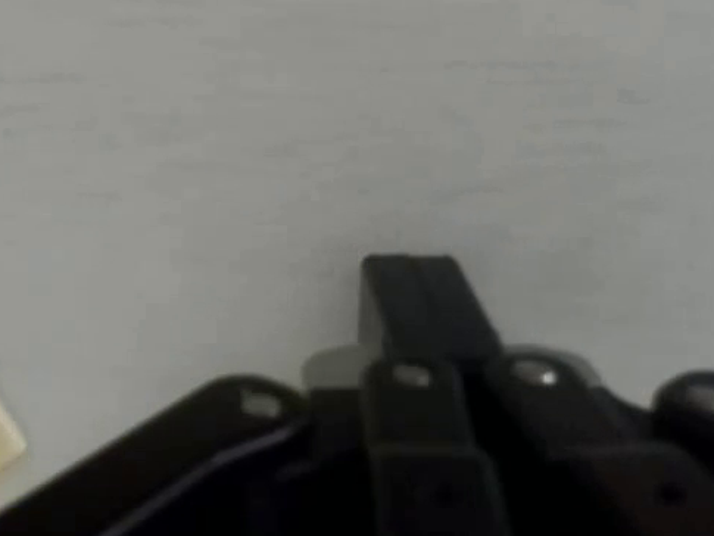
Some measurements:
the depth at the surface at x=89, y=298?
180 millimeters.
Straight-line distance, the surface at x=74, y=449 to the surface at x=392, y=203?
69 millimeters.
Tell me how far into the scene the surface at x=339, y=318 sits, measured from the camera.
180 millimeters.
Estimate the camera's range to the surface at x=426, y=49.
174 millimeters.
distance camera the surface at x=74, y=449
183 millimeters.
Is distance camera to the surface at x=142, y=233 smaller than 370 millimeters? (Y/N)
Y.
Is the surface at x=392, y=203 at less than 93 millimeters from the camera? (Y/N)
N.
